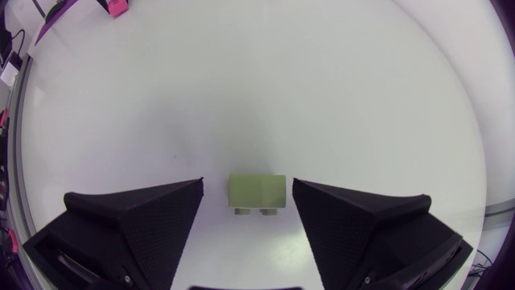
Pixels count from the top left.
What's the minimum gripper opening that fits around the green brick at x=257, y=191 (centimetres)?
1.9 centimetres
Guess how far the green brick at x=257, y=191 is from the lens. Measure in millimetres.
97 millimetres
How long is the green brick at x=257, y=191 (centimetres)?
3.2 centimetres
